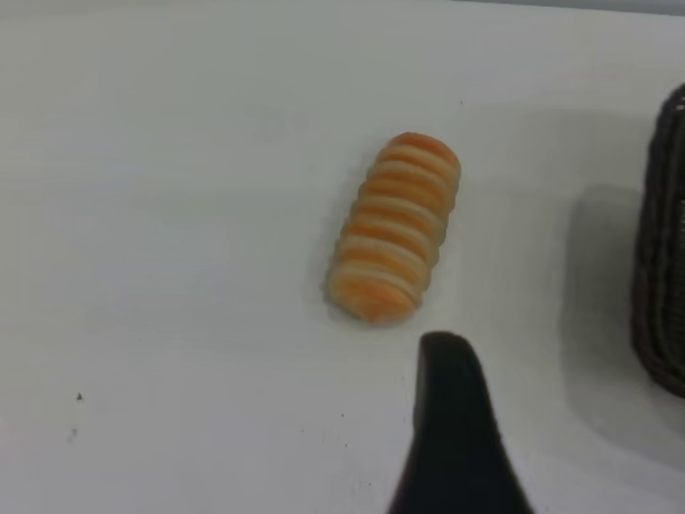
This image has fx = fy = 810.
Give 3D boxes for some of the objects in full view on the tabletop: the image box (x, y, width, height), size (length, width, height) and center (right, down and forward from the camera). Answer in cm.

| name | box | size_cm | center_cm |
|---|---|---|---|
| orange bread roll | [328, 133, 133, 190] | [14.0, 6.1, 4.2] | [3.5, -1.8, 54.3] |

